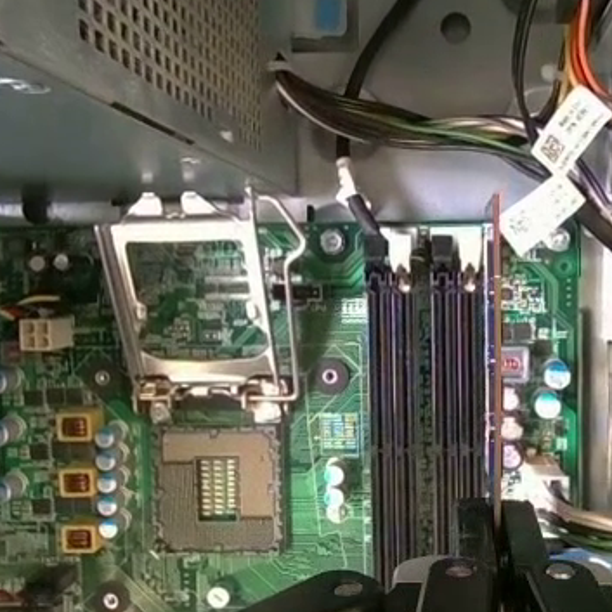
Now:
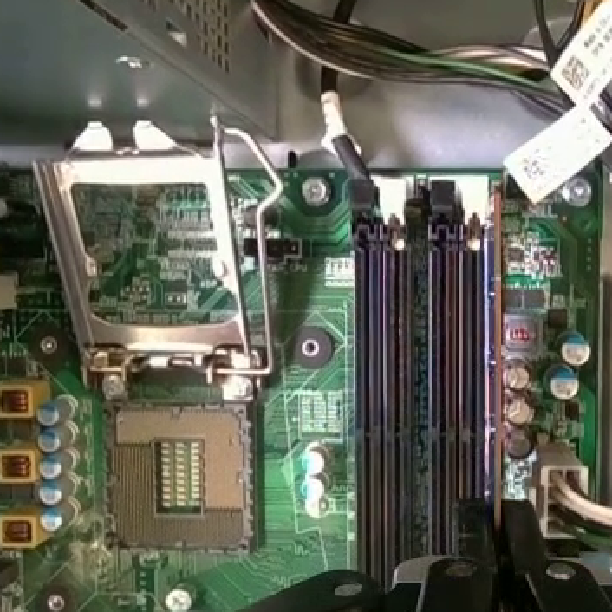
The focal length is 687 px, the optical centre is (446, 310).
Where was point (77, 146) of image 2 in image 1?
[131, 212]
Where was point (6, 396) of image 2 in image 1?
[67, 422]
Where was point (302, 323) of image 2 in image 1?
[322, 355]
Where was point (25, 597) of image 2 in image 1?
[84, 596]
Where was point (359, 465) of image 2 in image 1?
[374, 477]
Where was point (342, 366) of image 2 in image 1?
[357, 392]
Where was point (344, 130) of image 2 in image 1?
[356, 190]
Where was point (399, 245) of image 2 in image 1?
[405, 288]
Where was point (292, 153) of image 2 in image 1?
[310, 207]
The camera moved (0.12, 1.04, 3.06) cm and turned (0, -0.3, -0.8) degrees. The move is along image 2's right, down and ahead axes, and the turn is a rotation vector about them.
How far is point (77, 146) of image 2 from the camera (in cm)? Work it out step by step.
Match in image 1: (131, 212)
Lens distortion: small
Corrected for the turn = (131, 212) rotated by (0, 0.3, 0.8) degrees = (137, 208)
Shift in y = 208 - 146 = 62 px
Pixels from centre = 208 - 310 = -102 px
Depth = (focal length × move down - pixels from centre × move ahead) / shift = (687 × 1.04 - (-102) × 3.06) / 62 = (714.48 - (-312.12)) / 62 = 1026.6 / 62 = 16.6 cm
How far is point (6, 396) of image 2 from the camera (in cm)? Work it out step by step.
Match in image 1: (67, 422)
Lens distortion: too large to triangulate
Depth by eye ≈ 18.9 cm
